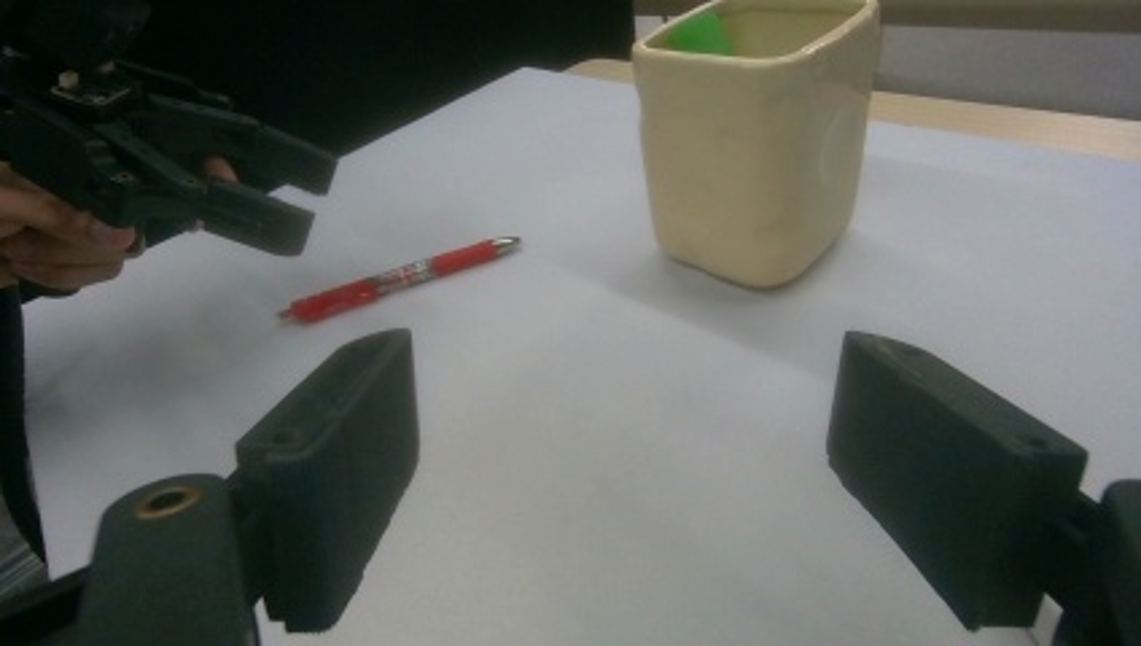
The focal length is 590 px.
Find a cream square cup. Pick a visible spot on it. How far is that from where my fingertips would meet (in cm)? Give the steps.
Where the fingertips would meet: pixel (615, 357), depth ≈ 11.2 cm
Cream square cup: pixel (754, 114), depth ≈ 22.4 cm
Forward = object depth - fingertip depth = 22.4 - 11.2 = 11.2 cm
Right of the fingertips ≈ 6.2 cm
Down from the fingertips ≈ -8.7 cm
Straight-line distance = sqrt(forward^2 + right^2 + down^2) = sqrt(11.2^2 + 6.2^2 + (-8.7)^2) = 15.5 cm
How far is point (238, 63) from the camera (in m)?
0.78
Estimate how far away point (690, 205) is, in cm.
27.5
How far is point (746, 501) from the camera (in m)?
0.20
